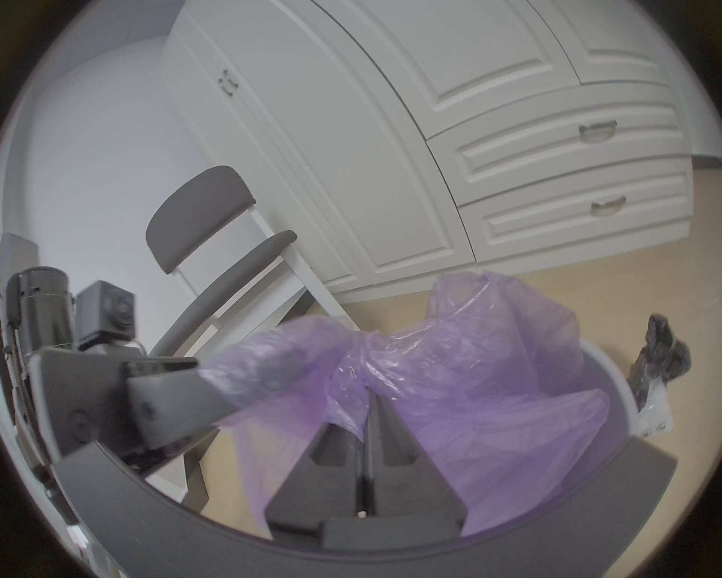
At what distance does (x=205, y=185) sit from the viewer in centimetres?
47.0

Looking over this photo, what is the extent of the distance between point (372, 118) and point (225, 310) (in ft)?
1.716

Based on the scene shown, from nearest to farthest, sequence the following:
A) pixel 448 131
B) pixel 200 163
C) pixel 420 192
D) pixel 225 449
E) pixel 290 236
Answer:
pixel 290 236, pixel 448 131, pixel 420 192, pixel 225 449, pixel 200 163

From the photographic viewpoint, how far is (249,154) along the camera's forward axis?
23.00 inches

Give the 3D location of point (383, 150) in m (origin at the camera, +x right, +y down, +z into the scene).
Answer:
(0.057, -0.353, 0.429)

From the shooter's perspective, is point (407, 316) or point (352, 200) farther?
point (407, 316)

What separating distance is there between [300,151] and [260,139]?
0.621 ft

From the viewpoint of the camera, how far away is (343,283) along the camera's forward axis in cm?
86.4

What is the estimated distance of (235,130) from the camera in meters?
0.525

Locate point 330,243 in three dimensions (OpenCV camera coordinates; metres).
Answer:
(-0.115, -0.179, 0.732)

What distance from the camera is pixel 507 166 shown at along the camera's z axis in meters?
0.325

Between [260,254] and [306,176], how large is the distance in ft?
1.443

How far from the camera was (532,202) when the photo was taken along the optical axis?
1.136 ft

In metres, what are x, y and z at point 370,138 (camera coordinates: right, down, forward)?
(0.025, -0.385, 0.419)

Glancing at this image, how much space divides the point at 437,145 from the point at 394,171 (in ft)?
0.419

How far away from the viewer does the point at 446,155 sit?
0.374m

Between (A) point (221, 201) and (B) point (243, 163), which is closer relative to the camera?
(A) point (221, 201)

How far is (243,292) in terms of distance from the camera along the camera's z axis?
27.5 centimetres

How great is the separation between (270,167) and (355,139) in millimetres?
354

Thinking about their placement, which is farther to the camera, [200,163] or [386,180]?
[200,163]

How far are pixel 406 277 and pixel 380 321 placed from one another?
7.46 inches

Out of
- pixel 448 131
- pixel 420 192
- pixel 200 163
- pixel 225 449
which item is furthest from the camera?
pixel 200 163

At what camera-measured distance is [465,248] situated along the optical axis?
0.514 meters
